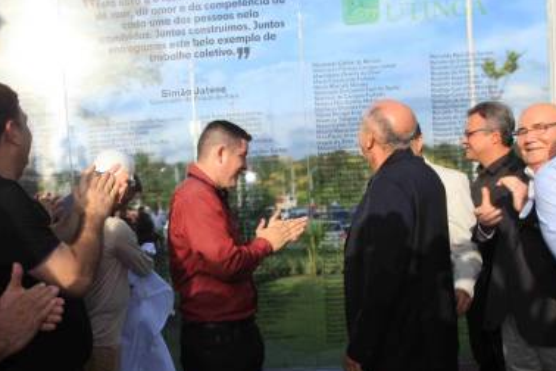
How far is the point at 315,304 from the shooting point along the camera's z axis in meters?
4.79

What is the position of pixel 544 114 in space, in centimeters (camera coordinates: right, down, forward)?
(142, -37, 362)

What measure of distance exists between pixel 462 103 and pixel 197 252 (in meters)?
2.49

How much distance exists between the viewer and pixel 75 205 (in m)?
2.42

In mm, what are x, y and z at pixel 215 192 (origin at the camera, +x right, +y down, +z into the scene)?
(-297, 35, 2967)

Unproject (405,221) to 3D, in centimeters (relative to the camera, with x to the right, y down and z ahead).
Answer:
(51, 15, 265)

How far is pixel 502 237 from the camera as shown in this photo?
135 inches

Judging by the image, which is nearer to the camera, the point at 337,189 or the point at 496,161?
the point at 496,161

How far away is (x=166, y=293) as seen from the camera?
403 cm

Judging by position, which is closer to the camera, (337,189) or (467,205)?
(467,205)

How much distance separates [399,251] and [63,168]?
114 inches

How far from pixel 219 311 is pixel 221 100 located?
7.01ft

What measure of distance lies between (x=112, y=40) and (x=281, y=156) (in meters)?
1.48

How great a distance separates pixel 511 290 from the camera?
10.9ft

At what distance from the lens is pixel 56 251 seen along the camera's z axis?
212 cm

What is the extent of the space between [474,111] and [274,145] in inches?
54.2

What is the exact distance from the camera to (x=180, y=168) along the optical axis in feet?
15.2

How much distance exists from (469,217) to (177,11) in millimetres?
2433

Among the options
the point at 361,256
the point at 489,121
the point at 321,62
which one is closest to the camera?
the point at 361,256

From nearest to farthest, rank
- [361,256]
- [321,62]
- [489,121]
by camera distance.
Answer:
1. [361,256]
2. [489,121]
3. [321,62]

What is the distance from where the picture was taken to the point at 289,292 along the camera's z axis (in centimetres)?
474

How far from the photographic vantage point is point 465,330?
633 cm

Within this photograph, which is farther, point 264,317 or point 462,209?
point 264,317
